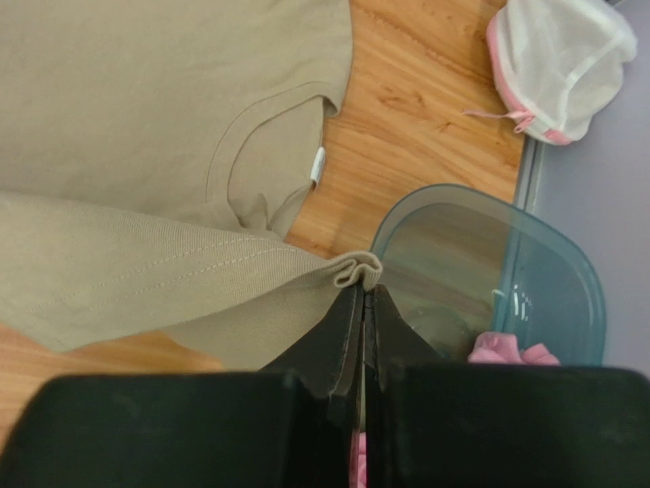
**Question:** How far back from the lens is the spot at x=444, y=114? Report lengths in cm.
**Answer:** 45.8

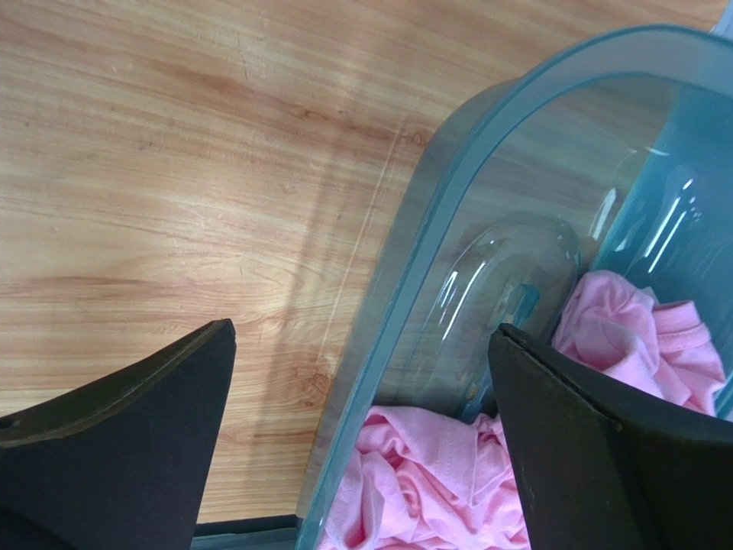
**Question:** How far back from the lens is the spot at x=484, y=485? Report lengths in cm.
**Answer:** 28.2

